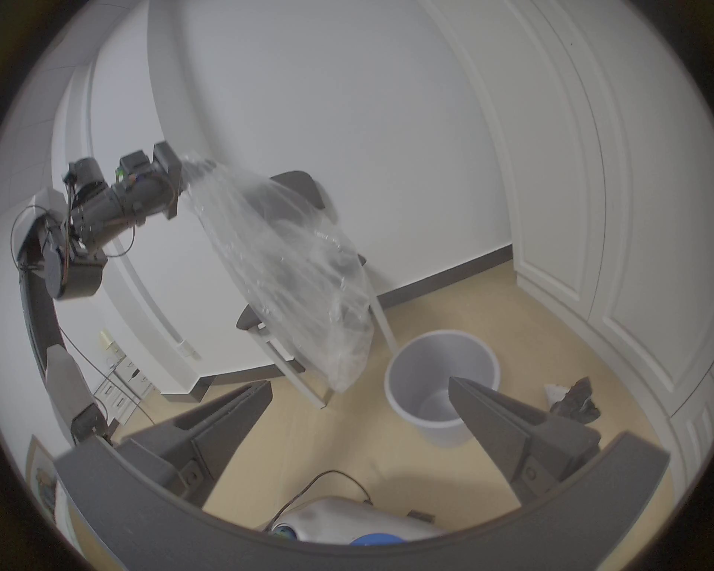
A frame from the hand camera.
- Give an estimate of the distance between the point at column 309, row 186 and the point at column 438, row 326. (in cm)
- 78.2 cm
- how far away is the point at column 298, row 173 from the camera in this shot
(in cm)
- 68.8 cm
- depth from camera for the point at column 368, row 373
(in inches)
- 27.8 in
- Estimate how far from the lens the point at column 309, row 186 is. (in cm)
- 70.5 cm
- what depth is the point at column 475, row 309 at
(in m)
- 0.738 m
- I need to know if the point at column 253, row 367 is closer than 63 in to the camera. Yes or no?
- yes
